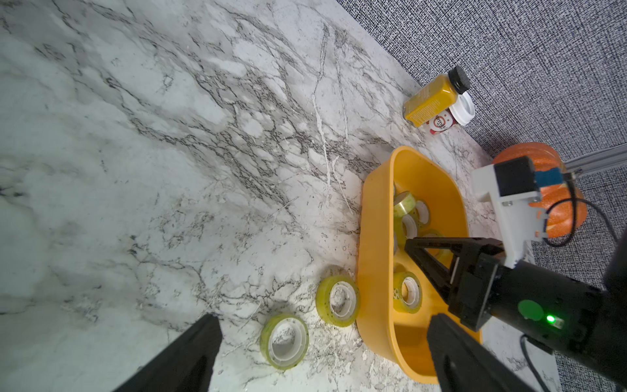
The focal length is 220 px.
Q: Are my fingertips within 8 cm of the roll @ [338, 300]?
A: nope
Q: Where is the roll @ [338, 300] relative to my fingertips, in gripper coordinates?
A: 2.0 cm right, 11.3 cm down and 10.6 cm forward
